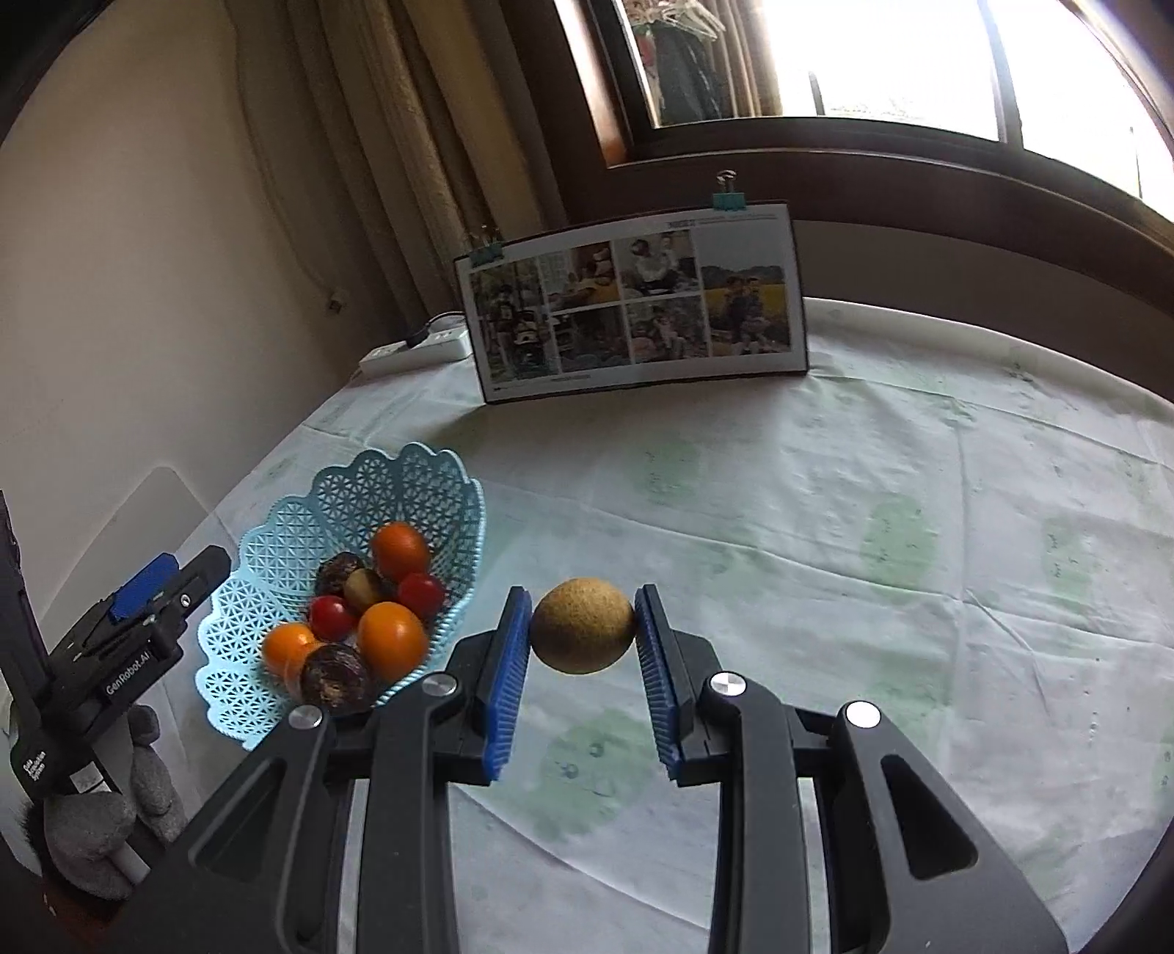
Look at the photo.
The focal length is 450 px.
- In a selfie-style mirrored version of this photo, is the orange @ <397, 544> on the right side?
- Yes.
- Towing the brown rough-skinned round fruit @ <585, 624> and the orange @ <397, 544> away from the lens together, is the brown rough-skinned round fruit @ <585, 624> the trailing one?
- Yes.
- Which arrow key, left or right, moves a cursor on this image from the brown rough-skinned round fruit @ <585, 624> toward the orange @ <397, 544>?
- Left.
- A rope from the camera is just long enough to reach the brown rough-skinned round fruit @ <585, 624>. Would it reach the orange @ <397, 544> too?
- No.
